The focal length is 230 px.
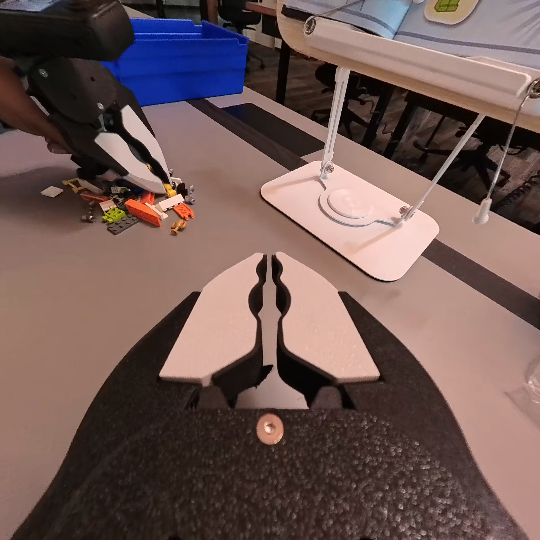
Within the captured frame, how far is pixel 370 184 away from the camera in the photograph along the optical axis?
0.370 m

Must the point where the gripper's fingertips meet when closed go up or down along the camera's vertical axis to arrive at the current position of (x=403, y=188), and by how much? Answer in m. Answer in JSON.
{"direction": "up", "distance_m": 0.129}

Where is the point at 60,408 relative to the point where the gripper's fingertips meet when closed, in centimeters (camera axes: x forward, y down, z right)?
(1.5, 10.6, -14.7)

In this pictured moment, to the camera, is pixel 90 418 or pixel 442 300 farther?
pixel 442 300

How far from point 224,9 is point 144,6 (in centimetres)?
358.6

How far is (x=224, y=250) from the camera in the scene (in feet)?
0.859

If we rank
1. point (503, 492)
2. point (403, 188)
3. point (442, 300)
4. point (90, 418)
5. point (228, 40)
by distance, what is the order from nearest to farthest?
point (90, 418) < point (503, 492) < point (442, 300) < point (403, 188) < point (228, 40)

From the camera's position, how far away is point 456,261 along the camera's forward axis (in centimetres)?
28.9

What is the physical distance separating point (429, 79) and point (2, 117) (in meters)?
0.376

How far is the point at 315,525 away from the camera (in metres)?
0.038

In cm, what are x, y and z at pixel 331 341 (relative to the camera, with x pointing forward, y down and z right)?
(7.4, 2.3, 2.0)

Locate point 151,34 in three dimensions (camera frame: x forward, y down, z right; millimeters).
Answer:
(549, -571, -288)

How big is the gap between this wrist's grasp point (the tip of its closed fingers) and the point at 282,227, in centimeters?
15.8

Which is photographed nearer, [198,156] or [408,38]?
[408,38]

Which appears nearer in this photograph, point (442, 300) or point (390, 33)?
point (390, 33)

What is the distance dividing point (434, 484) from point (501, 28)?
261mm

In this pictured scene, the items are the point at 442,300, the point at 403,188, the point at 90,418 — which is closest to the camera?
the point at 90,418

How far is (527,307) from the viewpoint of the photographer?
254 mm

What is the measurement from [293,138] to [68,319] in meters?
0.462

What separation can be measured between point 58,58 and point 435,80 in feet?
1.028

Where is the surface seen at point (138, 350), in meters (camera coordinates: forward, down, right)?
(0.071, 0.025, -0.041)

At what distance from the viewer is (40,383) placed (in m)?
0.167

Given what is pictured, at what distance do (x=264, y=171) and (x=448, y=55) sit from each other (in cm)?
25.1

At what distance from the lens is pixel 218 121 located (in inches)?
18.65

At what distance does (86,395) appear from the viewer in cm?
16.5

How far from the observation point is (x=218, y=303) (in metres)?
0.090

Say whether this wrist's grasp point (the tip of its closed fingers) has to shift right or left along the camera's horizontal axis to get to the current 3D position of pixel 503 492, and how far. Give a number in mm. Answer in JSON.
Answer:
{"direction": "right", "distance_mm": 159}
